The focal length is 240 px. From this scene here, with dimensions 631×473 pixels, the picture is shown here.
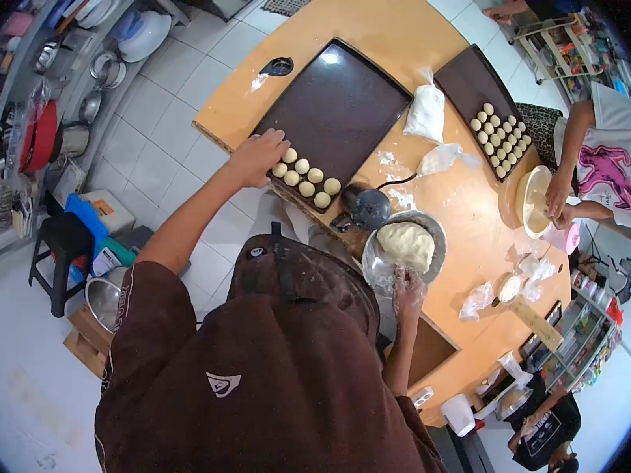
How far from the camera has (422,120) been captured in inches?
18.99

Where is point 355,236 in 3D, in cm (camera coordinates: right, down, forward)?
(10.0, 0.1, 59.8)

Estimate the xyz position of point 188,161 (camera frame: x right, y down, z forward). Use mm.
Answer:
(-693, -419, 1158)

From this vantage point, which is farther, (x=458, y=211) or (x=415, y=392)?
(x=415, y=392)

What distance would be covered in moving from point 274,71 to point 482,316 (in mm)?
1057

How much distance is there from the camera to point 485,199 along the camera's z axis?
0.588 m

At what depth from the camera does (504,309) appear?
72.7 centimetres

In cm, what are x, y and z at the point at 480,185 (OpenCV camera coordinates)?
(48.0, -15.2, 57.7)

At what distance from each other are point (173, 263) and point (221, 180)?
0.552 ft

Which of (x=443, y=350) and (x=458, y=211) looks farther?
(x=443, y=350)

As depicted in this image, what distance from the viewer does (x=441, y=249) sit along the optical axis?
0.547m

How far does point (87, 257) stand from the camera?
0.868 meters

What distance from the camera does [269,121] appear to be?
48.9 centimetres

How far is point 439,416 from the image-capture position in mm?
942

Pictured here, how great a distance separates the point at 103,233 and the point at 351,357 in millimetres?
1269

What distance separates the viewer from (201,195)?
0.366 m

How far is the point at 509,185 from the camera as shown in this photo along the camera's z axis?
0.588 metres

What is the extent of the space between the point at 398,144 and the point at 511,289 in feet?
2.245

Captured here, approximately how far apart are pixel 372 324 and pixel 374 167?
35.0 cm

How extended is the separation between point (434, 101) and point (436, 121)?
0.049m

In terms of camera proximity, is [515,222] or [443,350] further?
[443,350]
